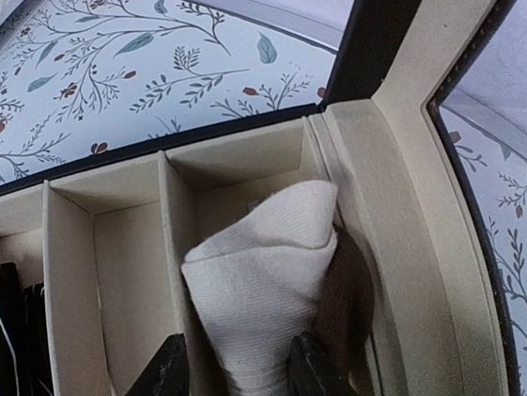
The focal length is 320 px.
<question>How far sideways, vertically and forward or back is the divider @ (175,242) from the tool tip?</question>
<answer>Left by 22 millimetres, then up by 20 millimetres, then forward by 31 millimetres</answer>
<question>Fingertips to the box @ (242,152): how far?</question>
<answer>76 millimetres</answer>
